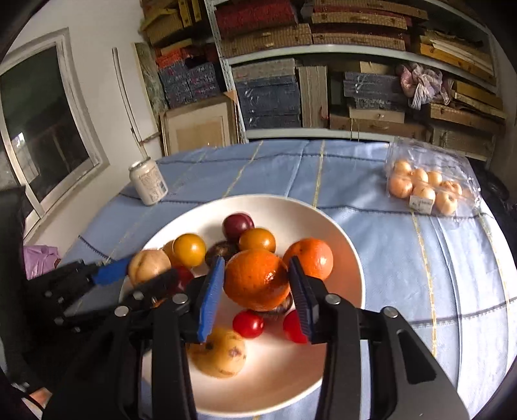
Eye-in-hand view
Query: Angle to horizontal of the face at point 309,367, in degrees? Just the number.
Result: 47
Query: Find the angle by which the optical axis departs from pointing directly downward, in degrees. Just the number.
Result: 50
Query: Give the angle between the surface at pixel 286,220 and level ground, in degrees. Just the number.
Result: 39
